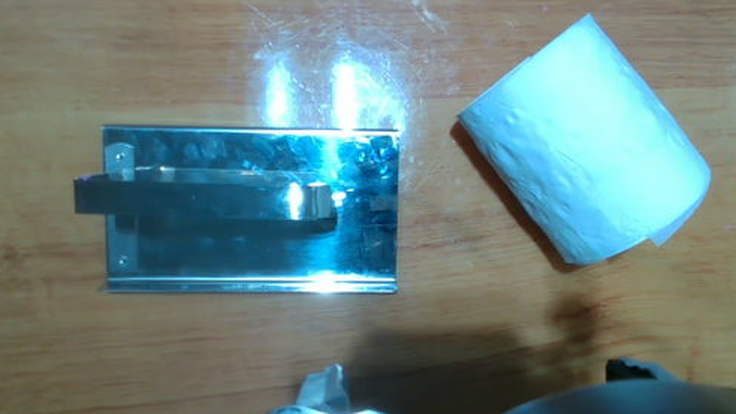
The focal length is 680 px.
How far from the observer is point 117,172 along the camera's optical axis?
41.4 cm

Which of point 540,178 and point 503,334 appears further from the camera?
point 503,334

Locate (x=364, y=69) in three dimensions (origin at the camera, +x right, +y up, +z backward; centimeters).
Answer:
(-0.2, 8.6, -42.6)

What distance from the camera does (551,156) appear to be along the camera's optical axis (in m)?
0.348

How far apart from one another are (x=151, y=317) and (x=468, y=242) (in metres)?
0.206

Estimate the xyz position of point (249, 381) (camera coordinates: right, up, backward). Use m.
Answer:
(-0.075, -0.111, -0.425)

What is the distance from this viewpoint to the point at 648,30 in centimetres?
42.8

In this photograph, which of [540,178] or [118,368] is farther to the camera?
[118,368]

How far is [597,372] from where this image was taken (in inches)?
16.87

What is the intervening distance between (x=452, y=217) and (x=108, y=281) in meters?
0.220

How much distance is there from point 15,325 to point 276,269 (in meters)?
0.167

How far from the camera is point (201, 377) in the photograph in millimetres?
425

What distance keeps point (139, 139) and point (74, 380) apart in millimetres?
158

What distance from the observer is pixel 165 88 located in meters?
0.424

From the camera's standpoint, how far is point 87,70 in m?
0.423

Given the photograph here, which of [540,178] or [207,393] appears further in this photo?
[207,393]

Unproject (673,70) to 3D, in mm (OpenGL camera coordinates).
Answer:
(190, 84, -428)

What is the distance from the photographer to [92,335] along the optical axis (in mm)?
423

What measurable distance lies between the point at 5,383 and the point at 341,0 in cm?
32.0

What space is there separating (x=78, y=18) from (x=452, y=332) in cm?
30.5

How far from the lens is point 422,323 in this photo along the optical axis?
427 mm
